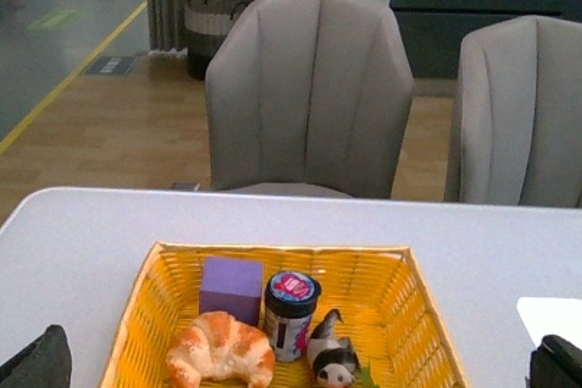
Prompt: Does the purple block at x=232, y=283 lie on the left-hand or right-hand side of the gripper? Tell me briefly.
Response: Left, judging by the image.

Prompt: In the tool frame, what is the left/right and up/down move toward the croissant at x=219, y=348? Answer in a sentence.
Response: The gripper should go 29 millimetres left and 274 millimetres down.

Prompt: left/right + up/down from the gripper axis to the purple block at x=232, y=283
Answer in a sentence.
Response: Shift 18 millimetres left and 248 millimetres down.

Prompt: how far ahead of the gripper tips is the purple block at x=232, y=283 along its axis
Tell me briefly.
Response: Roughly 370 millimetres ahead of the tips.

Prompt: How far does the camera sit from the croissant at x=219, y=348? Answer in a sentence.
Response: I'd say 506 millimetres.

